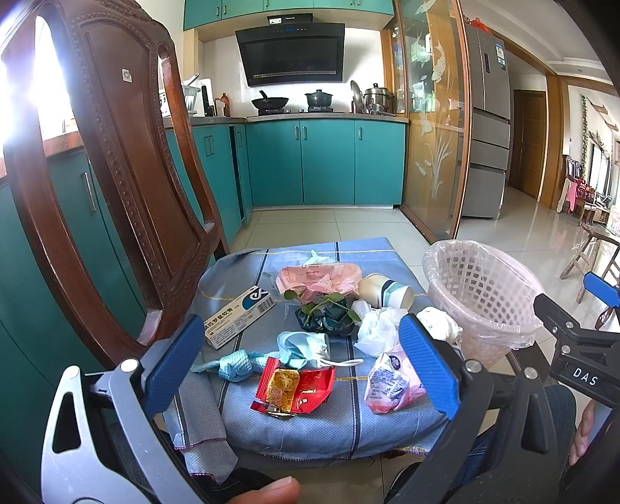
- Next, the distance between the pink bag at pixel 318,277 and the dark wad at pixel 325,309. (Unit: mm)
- 72 mm
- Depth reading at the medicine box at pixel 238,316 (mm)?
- 349 mm
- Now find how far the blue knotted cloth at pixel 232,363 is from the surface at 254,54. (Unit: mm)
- 2274 mm
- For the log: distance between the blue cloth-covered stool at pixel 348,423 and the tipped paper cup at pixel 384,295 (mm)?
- 193 mm
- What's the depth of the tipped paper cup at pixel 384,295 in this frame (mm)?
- 338 mm
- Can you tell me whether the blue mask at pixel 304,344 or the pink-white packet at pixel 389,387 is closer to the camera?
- the pink-white packet
